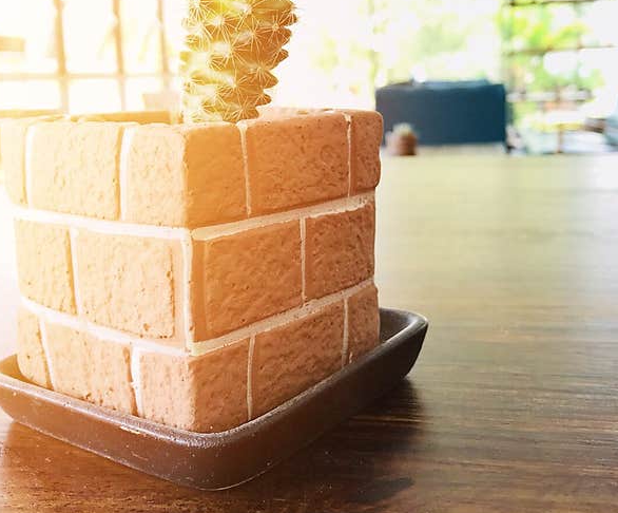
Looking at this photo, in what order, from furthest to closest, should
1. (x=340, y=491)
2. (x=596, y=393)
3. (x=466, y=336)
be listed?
1. (x=466, y=336)
2. (x=596, y=393)
3. (x=340, y=491)

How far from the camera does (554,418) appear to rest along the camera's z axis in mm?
384

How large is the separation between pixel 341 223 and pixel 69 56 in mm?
7369

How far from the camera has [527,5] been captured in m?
9.52

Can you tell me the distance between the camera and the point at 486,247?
843 mm

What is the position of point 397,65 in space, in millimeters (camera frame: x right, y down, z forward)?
(1116, -2414, 10221)

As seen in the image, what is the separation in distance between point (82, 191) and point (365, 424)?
0.55 ft

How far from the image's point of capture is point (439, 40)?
10.1 metres

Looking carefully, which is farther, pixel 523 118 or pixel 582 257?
pixel 523 118

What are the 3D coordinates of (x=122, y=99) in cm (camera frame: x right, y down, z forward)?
(-185, -156, 818)

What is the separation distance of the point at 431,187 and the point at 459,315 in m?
0.81

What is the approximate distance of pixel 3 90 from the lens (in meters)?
6.33

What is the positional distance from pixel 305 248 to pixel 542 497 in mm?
144

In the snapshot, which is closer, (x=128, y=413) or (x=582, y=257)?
(x=128, y=413)

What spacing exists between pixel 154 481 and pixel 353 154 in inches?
6.8

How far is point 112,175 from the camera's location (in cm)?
34

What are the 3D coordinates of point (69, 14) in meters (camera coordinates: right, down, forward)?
(-2.10, -2.12, 7.16)

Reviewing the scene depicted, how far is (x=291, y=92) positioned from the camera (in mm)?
10574

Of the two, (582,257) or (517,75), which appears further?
(517,75)

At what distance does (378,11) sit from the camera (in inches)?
398

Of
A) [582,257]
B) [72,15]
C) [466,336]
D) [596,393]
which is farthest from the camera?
[72,15]

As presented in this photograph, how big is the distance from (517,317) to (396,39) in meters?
10.0

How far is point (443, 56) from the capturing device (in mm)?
10217
